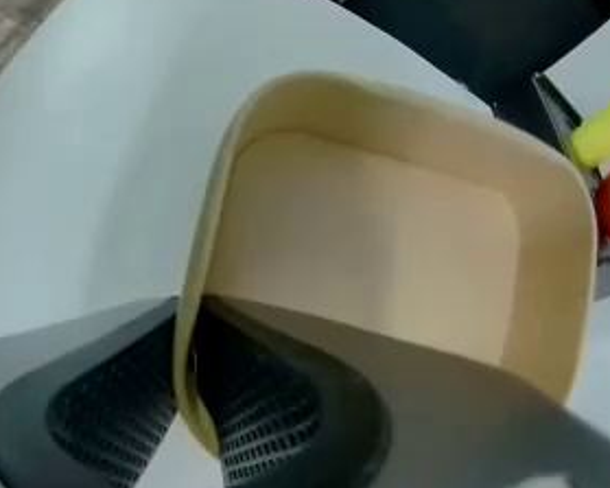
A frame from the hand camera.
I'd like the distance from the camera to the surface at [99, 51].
5.5 inches.

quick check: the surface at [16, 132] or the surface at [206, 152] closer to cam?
The surface at [16, 132].

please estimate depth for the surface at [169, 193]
6.0 inches.

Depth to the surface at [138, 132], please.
5.8 inches.

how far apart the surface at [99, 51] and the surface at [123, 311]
5.7 inches.

